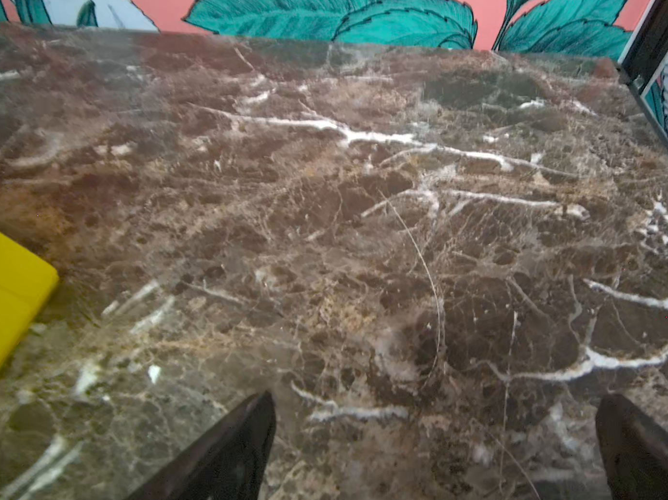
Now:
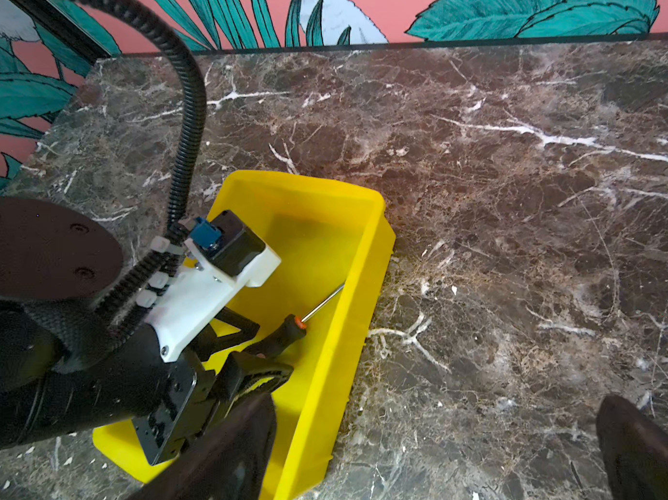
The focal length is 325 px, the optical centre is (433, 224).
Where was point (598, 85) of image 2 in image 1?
[418, 83]
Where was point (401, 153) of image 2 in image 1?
[120, 151]
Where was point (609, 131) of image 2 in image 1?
[430, 128]
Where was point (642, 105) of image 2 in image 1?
[465, 104]
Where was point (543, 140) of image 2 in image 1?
[348, 136]
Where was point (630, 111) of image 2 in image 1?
[453, 109]
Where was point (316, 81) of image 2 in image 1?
[0, 55]
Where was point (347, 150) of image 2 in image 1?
[13, 146]
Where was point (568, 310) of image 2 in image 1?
[365, 378]
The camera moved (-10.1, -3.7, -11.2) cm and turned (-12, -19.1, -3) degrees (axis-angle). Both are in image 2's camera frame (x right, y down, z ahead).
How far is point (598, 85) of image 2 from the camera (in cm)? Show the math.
Same point in image 1: (418, 83)
Lens distortion: small, but non-square pixels can throw off triangulation
Depth by eye ~ 38.7 cm
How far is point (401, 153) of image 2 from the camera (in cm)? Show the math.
Same point in image 1: (120, 151)
Lens distortion: small
With the camera's turn undone = (120, 151) rotated by (12, 19.1, 3) degrees = (275, 87)
Parallax in x = 275 - 401 = -126 px
Pixels from centre = 275 - 433 = -158 px
Depth = (focal length * move right - pixels from centre * move ahead) / parallax = (325 * (-10.1) - (-158) * (-11.2)) / (-126) = (-3282.5 - 1769.6) / (-126) = -5052.1 / (-126) = 40.1 cm
